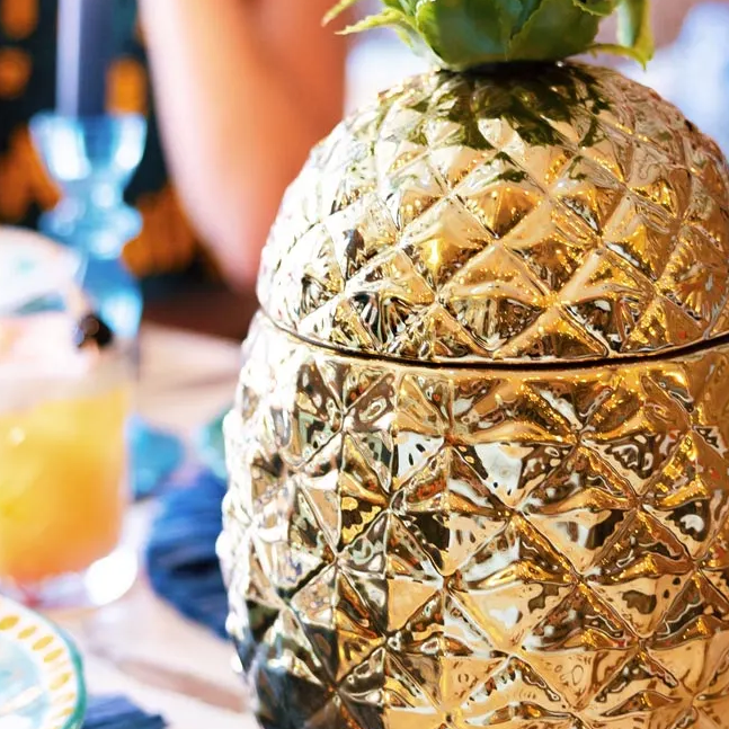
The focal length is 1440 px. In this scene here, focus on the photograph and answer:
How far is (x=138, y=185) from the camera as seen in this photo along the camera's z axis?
216 centimetres

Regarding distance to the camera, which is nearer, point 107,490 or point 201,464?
point 107,490

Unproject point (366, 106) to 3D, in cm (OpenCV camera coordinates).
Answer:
(0, -9, 49)

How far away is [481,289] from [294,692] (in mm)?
152

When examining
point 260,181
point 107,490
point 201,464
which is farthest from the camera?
point 260,181

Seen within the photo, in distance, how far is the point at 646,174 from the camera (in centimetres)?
45

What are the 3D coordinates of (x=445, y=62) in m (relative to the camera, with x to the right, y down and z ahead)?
(0.03, -0.10, 0.48)

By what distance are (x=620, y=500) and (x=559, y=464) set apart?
2 centimetres

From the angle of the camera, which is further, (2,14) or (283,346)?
(2,14)

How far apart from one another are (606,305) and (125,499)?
0.42 metres

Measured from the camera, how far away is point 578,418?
1.41ft

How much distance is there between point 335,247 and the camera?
0.46m

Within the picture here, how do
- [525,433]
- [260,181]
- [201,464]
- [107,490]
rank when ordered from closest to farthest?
[525,433] < [107,490] < [201,464] < [260,181]

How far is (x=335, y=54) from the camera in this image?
7.09ft

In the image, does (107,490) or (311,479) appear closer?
(311,479)

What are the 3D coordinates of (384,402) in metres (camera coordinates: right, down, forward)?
(0.01, 0.01, 0.44)

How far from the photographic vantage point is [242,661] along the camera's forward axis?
51 centimetres

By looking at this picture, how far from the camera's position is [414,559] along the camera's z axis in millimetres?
442

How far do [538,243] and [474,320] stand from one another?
0.03 meters

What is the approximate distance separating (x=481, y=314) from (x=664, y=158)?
8 cm

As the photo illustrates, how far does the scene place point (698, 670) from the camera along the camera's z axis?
1.50ft

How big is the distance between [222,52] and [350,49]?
441 millimetres

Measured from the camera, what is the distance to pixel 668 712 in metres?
0.46
